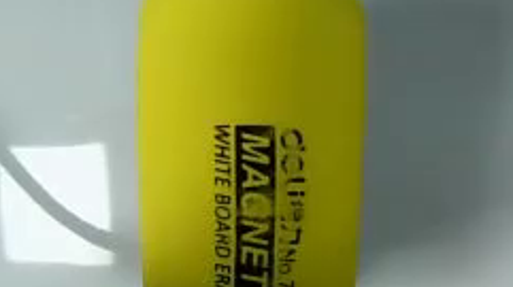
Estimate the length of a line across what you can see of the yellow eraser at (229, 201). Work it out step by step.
True size ≈ 4.3 cm
Edges: (141, 201), (358, 201)
Size in pixels = 358 - 141 = 217 px
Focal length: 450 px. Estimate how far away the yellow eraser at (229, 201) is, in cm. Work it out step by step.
Depth = focal length × true size / size in pixels = 450 × 4.3 / 217 = 8.9 cm
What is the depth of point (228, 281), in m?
0.09
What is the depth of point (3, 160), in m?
0.15
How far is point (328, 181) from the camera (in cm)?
8.7
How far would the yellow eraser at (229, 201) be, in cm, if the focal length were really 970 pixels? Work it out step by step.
Depth = focal length × true size / size in pixels = 970 × 4.3 / 217 = 19.2 cm
